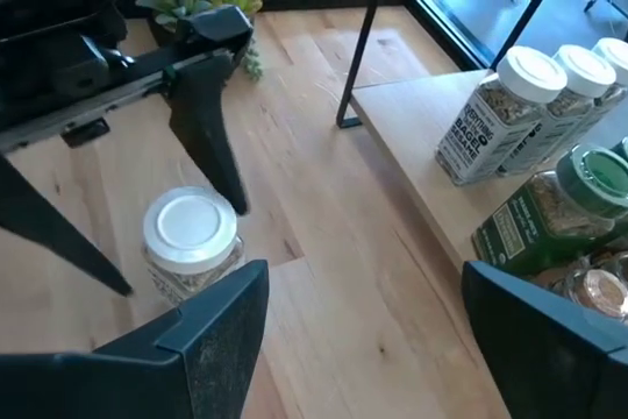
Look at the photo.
- Is 40cm more than the distance from the fingertips to the green lid at 601,184?
- yes
- What is the projected distance from the fingertips to the jar at 499,116 along the approach direction in centimeters?
- 17.8cm
- Does the white lid at 191,215 lie left or right of the jaws?
- left
- Approach-axis distance from fingertips to the white lid at 191,215, please. In centimeters, please.
- 7.8cm
